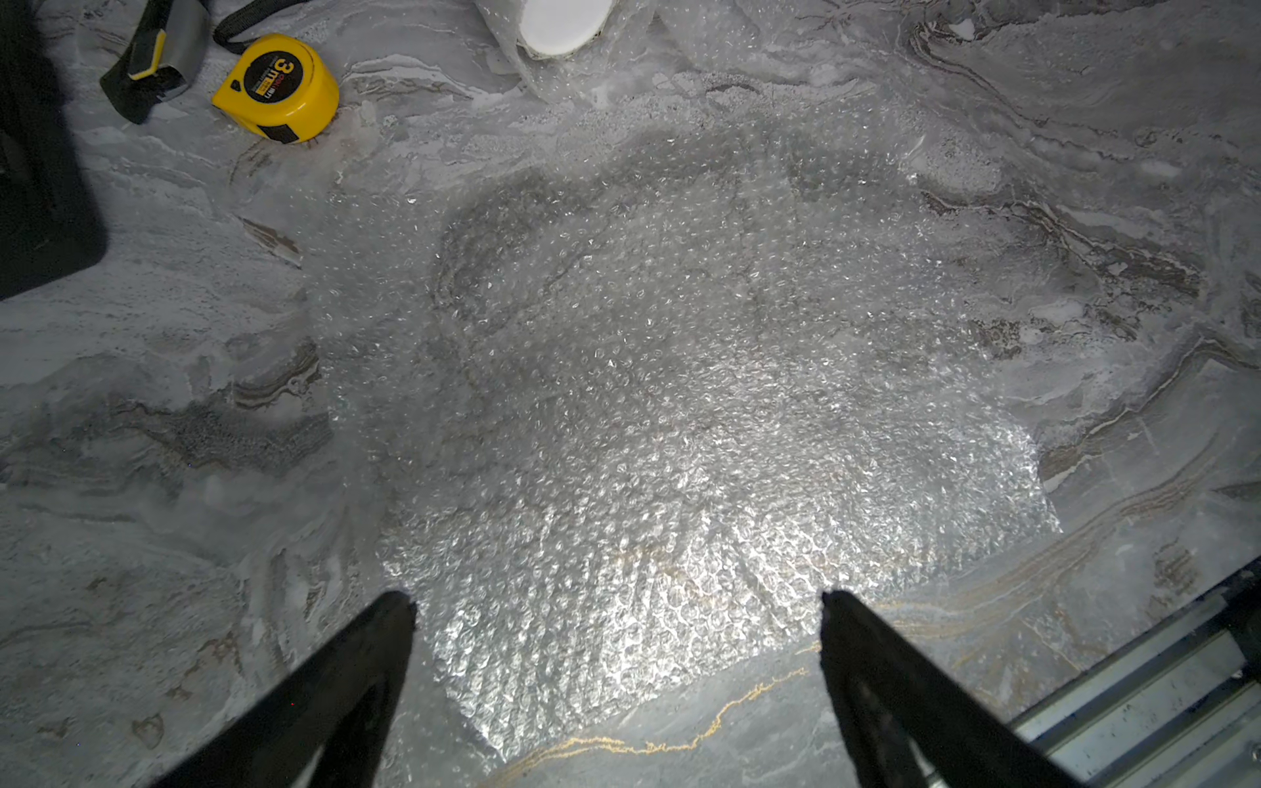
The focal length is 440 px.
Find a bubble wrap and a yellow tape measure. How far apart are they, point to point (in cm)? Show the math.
Bubble wrap: at (654, 359), depth: about 27.6 cm
Yellow tape measure: at (278, 94), depth: about 26.4 cm
Offset in the image plane: about 27.1 cm
Depth offset = 27.6 - 26.4 = 1.2 cm
Distance = sqrt(offset in the image plane^2 + depth offset^2) = sqrt(27.1^2 + 1.2^2) = 27.1 cm
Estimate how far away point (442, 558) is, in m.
0.247
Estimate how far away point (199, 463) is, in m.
0.248
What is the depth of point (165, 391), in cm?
25.3
